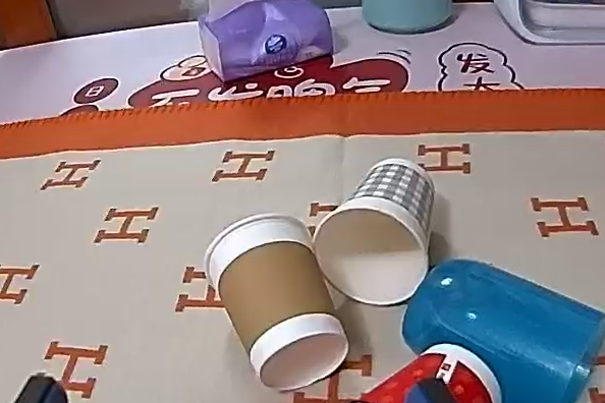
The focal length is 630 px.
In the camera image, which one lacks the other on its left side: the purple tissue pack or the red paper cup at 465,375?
the purple tissue pack
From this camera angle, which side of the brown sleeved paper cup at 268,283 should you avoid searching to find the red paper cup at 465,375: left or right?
left
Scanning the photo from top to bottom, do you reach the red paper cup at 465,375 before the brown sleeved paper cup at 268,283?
no
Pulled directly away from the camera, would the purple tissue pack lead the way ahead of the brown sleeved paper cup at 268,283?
yes
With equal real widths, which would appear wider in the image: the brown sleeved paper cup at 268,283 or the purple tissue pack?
the brown sleeved paper cup
